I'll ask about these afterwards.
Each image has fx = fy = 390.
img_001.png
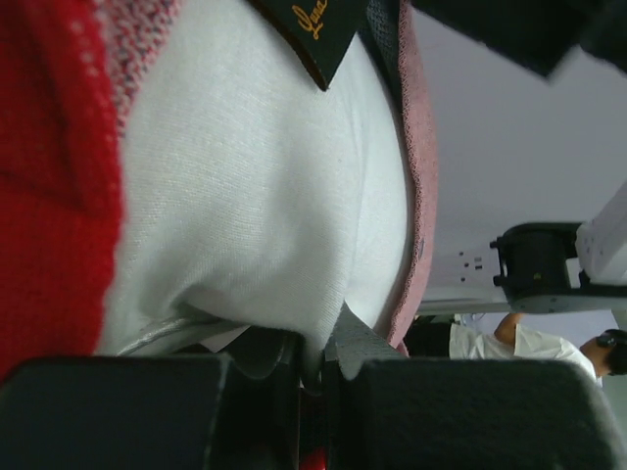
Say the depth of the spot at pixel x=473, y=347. 199.5 cm
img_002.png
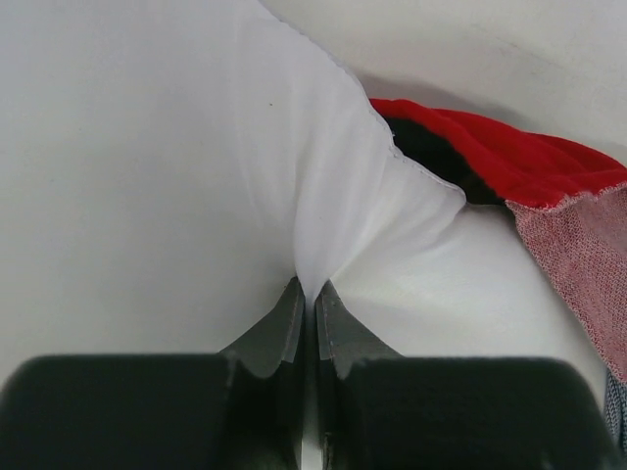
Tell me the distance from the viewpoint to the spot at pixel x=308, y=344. 11.1 cm
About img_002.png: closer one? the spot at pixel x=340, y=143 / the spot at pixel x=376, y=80 the spot at pixel x=340, y=143
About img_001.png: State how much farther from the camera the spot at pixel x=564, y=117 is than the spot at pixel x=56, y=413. 60.4 cm
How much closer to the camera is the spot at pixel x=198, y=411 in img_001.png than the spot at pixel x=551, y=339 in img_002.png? 17.2 cm
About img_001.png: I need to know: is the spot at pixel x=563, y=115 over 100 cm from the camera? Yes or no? no
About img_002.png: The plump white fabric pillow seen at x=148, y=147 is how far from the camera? 21.5 cm
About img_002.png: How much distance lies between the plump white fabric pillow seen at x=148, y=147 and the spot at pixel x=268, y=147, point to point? 7.4 cm
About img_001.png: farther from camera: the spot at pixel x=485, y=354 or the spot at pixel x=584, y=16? the spot at pixel x=485, y=354
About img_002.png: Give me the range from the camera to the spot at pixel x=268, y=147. 19.3 cm
